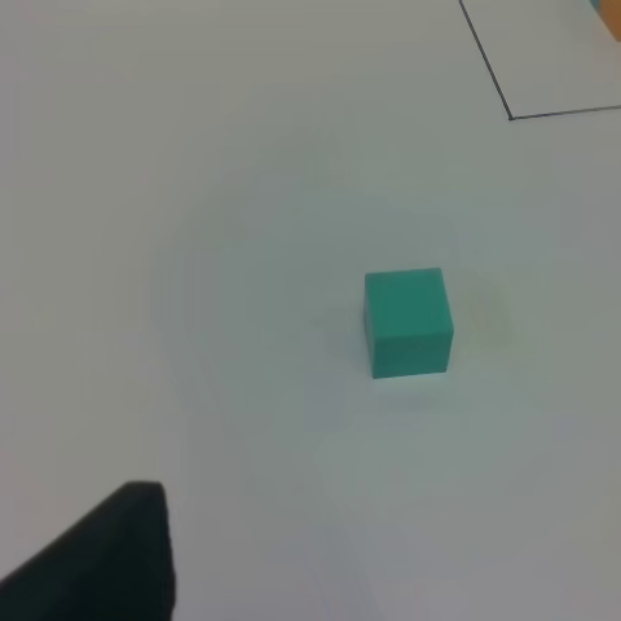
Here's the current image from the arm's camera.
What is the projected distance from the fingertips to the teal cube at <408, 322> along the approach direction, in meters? 0.251
